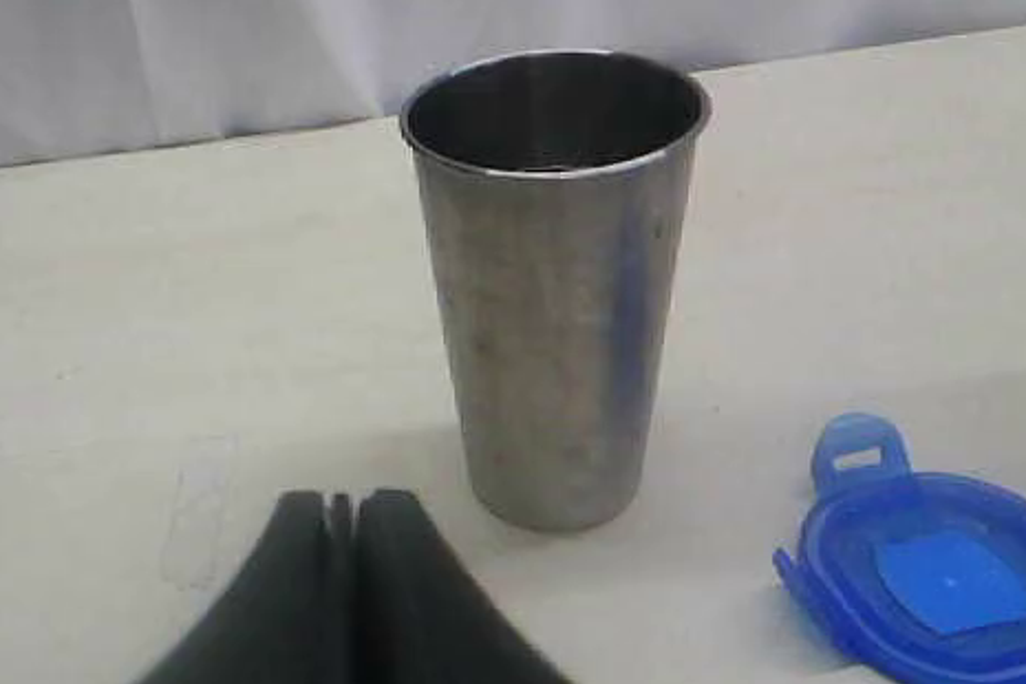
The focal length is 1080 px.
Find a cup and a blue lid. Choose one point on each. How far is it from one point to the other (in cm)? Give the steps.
Cup: at (554, 281), depth ≈ 30.4 cm
Blue lid: at (941, 585), depth ≈ 33.3 cm
Offset in the image plane ≈ 15.2 cm
Depth offset = 33.3 − 30.4 = 2.9 cm
Straight-line distance = √(offset in the image plane² + depth offset²) = √(15.2² + 2.9²) = 15.5 cm
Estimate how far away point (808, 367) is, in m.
0.429
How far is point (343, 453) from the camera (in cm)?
42.4
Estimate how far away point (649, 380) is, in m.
0.350
